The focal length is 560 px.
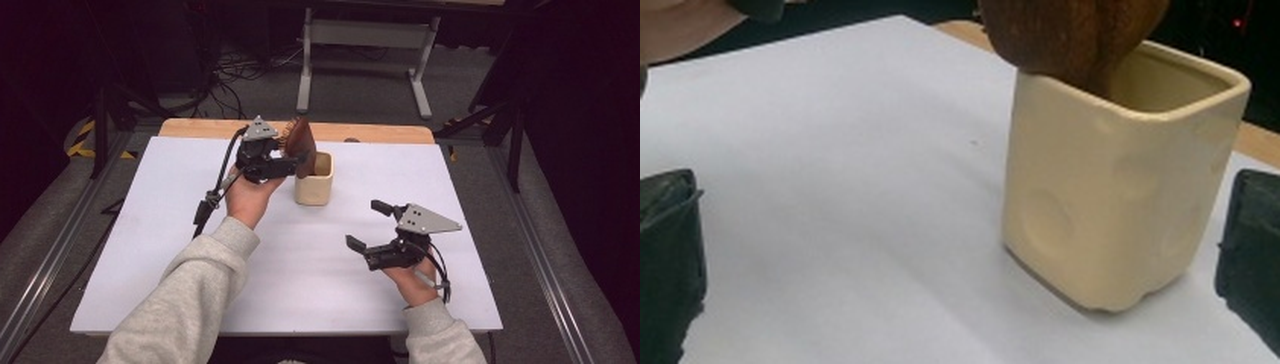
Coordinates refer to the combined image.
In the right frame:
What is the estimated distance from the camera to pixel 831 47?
57.6 cm

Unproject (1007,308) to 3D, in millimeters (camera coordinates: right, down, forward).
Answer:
(22, 62, 280)

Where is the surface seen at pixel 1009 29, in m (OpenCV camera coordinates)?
(0.021, -0.065, 0.238)

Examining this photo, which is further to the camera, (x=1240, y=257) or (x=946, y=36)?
(x=946, y=36)

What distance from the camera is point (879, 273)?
0.296 metres

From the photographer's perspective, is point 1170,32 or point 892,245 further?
point 1170,32

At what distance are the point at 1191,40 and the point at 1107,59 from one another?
167.0cm

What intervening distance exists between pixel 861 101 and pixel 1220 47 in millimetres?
1770

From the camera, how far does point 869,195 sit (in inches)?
14.00

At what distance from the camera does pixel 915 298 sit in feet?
0.925

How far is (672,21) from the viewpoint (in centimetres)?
21.7

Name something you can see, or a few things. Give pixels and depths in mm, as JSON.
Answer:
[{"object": "cup", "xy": [1117, 193], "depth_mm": 233}]

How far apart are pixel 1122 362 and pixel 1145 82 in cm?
13.7

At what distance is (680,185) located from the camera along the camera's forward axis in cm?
8.1

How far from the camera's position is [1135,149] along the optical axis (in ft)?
0.730

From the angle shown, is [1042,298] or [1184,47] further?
[1184,47]

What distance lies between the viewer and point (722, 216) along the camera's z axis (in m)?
0.328

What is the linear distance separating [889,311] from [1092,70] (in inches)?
5.79
